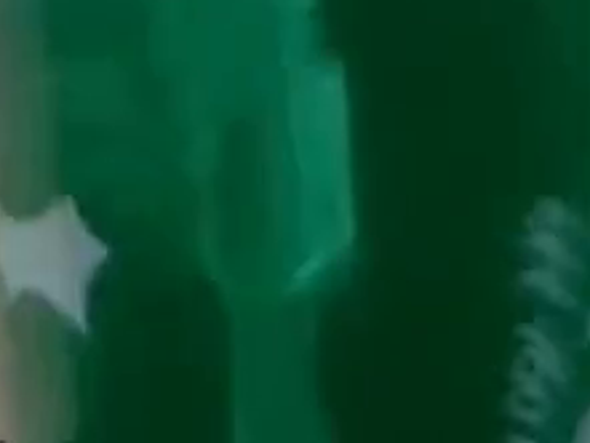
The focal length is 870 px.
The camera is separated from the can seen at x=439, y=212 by 2 in.
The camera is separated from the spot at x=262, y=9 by 2 in.
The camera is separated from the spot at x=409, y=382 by 2 in.
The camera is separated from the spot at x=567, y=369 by 2 in.
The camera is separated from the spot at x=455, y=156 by 2 in.
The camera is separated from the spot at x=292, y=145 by 2 in.
